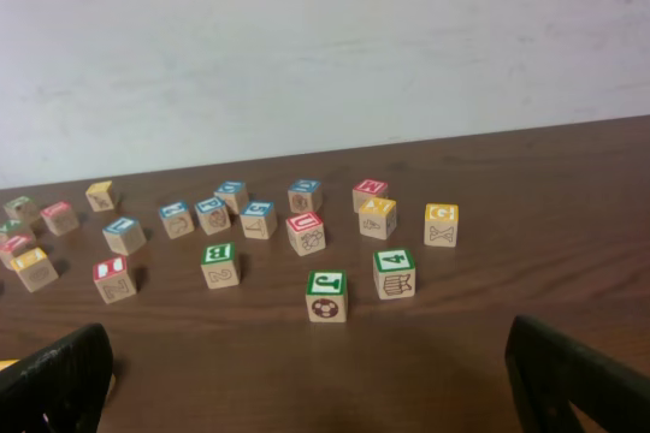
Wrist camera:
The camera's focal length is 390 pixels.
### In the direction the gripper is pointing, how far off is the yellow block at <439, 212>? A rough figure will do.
~27 cm

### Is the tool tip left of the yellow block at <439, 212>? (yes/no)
Yes

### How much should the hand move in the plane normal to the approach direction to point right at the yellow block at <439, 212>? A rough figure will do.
Right 13 cm, down 8 cm

